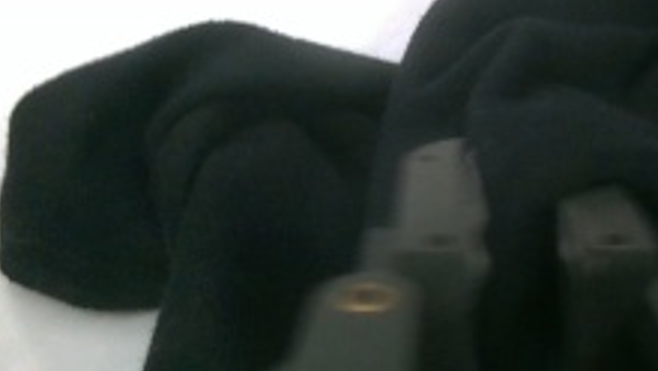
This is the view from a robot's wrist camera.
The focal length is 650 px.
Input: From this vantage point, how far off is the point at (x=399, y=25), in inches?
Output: 7.5 in
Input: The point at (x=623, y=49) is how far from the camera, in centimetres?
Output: 12.4 cm
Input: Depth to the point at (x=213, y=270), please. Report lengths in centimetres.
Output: 11.2 cm
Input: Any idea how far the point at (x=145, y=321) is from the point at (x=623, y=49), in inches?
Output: 4.6 in
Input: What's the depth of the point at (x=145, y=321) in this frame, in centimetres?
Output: 14.9 cm
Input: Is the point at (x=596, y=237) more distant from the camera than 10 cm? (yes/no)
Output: no
